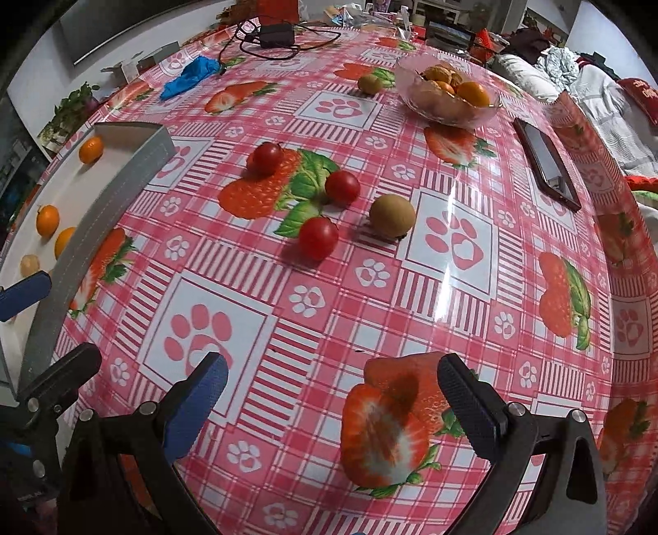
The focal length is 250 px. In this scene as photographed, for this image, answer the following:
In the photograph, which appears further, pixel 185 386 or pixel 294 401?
pixel 294 401

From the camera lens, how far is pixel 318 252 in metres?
0.135

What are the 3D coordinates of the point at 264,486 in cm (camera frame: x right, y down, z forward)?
(-3.5, 10.7, 9.8)

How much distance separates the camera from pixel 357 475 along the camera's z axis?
10.2 centimetres

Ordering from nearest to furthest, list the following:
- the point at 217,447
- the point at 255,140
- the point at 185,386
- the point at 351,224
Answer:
the point at 185,386 → the point at 217,447 → the point at 351,224 → the point at 255,140

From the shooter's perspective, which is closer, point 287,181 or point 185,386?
point 185,386

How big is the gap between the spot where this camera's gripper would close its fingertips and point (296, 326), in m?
0.023

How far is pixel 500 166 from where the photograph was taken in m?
0.195

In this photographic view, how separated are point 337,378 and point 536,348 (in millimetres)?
139

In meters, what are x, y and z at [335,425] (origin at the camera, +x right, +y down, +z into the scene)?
(0.002, 0.072, 0.113)

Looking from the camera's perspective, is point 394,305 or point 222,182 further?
point 222,182

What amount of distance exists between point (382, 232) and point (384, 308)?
0.045 meters

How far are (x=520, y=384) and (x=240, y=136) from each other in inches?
11.46

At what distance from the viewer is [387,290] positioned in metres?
0.141

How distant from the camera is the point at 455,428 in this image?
11.2cm

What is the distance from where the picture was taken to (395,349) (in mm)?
129

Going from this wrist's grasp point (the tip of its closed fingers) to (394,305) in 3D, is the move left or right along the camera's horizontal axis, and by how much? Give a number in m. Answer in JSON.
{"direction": "right", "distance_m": 0.034}

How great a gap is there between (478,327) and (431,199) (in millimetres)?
96

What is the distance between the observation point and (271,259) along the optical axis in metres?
0.146

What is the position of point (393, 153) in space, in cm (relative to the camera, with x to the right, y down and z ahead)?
(5.1, -10.6, 18.6)

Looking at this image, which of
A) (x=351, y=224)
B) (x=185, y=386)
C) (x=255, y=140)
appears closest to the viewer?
(x=185, y=386)

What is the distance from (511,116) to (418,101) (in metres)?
0.213

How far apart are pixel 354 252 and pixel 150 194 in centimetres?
17.6

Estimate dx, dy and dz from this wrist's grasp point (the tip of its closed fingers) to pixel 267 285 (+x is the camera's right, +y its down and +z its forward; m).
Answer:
(-0.037, -0.034, 0.011)

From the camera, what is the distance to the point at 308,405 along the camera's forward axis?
11.7 centimetres

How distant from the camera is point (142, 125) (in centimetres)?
16.2

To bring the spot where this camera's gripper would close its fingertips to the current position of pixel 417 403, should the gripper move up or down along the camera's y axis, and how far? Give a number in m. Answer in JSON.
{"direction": "down", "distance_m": 0.028}
